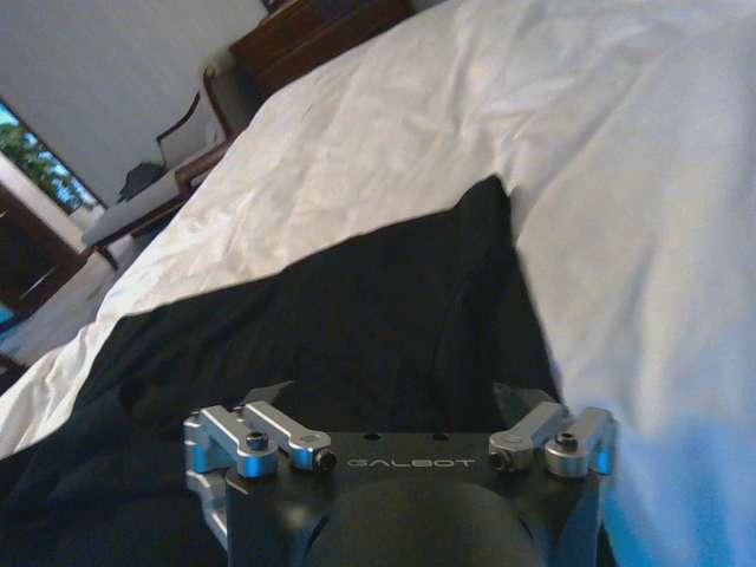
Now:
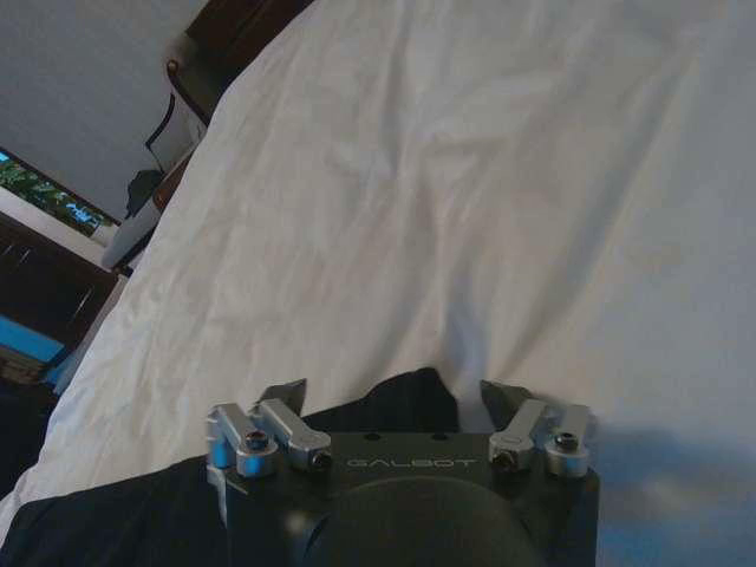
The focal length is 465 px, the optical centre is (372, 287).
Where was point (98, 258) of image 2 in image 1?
[72, 237]
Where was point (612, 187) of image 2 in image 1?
[602, 114]
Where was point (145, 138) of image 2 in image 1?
[158, 133]
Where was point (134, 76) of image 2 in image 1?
[164, 74]
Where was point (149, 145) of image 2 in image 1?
[160, 140]
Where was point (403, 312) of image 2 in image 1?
[472, 181]
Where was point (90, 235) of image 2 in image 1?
[68, 215]
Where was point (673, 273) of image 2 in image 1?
[627, 138]
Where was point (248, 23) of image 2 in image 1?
[286, 53]
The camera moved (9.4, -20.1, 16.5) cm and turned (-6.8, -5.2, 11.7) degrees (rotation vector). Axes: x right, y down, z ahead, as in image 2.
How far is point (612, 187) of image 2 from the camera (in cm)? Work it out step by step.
Same point in image 1: (602, 114)
Lens distortion: small
Corrected for the turn = (602, 114) rotated by (6.8, 5.2, -11.7) degrees = (622, -16)
Disparity in y = -16 - 187 = -203 px
Pixels from centre = -16 - 287 = -303 px
Depth = (focal length · move down - pixels from centre · move ahead) / disparity = (465 · (-20.1) - (-303) · 16.5) / (-203) = (-9346.5 - (-4999.5)) / (-203) = -4347 / (-203) = 21.4 cm
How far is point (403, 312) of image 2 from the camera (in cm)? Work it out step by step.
Same point in image 1: (472, 181)
Lens distortion: small
Corrected for the turn = (472, 181) rotated by (6.8, 5.2, -11.7) degrees = (491, 94)
Disparity in y = 94 - 312 = -218 px
Pixels from centre = 94 - 287 = -193 px
Depth = (focal length · move down - pixels from centre · move ahead) / disparity = (465 · (-20.1) - (-193) · 16.5) / (-218) = (-9346.5 - (-3184.5)) / (-218) = -6162 / (-218) = 28.3 cm
